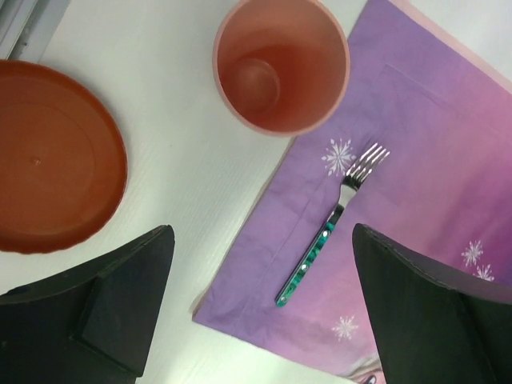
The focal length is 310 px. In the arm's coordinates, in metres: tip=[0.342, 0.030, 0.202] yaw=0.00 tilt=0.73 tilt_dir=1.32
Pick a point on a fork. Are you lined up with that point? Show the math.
Fork: pixel (372, 158)
Going straight down, the gripper lands at: (226, 182)
Offset right in the image: about 0.163 m
Offset up in the image: about 0.022 m
Image right, in the arm's axes = (cos(yaw), sin(yaw)) = (cos(0.00), sin(0.00)) = (1.000, 0.000)
Image up, in the arm's axes = (-sin(yaw), cos(yaw)) = (0.000, 1.000)
Move = offset right * image right + offset up * image up = 0.163 * (1.000, 0.000) + 0.022 * (0.000, 1.000) = (0.163, 0.022) m
Target = tip + move = (0.342, 0.030) + (0.163, 0.022) = (0.505, 0.052) m
Length of the move = sqrt(0.163^2 + 0.022^2) = 0.164 m
Lined up (within 0.02 m)? 0.164 >= 0.02, so no
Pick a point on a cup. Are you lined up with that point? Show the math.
Cup: pixel (282, 59)
Going straight down, the gripper lands at: (226, 182)
Offset right in the image: about 0.050 m
Offset up in the image: about 0.116 m
Image right, in the arm's axes = (cos(yaw), sin(yaw)) = (cos(0.00), sin(0.00)) = (1.000, 0.000)
Image up, in the arm's axes = (-sin(yaw), cos(yaw)) = (0.000, 1.000)
Move = offset right * image right + offset up * image up = 0.050 * (1.000, 0.000) + 0.116 * (0.000, 1.000) = (0.050, 0.116) m
Target = tip + move = (0.342, 0.030) + (0.050, 0.116) = (0.392, 0.146) m
Length of the move = sqrt(0.050^2 + 0.116^2) = 0.126 m
Lined up (within 0.02 m)? 0.126 >= 0.02, so no
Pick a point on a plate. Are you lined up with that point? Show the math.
Plate: pixel (62, 154)
Going straight down, the gripper lands at: (226, 182)
Offset right in the image: about -0.157 m
Offset up in the image: about 0.033 m
Image right, in the arm's axes = (cos(yaw), sin(yaw)) = (cos(0.00), sin(0.00)) = (1.000, 0.000)
Image up, in the arm's axes = (-sin(yaw), cos(yaw)) = (0.000, 1.000)
Move = offset right * image right + offset up * image up = -0.157 * (1.000, 0.000) + 0.033 * (0.000, 1.000) = (-0.157, 0.033) m
Target = tip + move = (0.342, 0.030) + (-0.157, 0.033) = (0.185, 0.063) m
Length of the move = sqrt((-0.157)^2 + 0.033^2) = 0.160 m
Lined up (within 0.02 m)? 0.160 >= 0.02, so no
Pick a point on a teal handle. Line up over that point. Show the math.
Teal handle: pixel (322, 236)
Going straight down, the gripper lands at: (226, 182)
Offset right in the image: about 0.106 m
Offset up in the image: about -0.065 m
Image right, in the arm's axes = (cos(yaw), sin(yaw)) = (cos(0.00), sin(0.00)) = (1.000, 0.000)
Image up, in the arm's axes = (-sin(yaw), cos(yaw)) = (0.000, 1.000)
Move = offset right * image right + offset up * image up = 0.106 * (1.000, 0.000) + (-0.065) * (0.000, 1.000) = (0.106, -0.065) m
Target = tip + move = (0.342, 0.030) + (0.106, -0.065) = (0.448, -0.035) m
Length of the move = sqrt(0.106^2 + (-0.065)^2) = 0.124 m
Lined up before the move (within 0.02 m)? 0.124 >= 0.02, so no
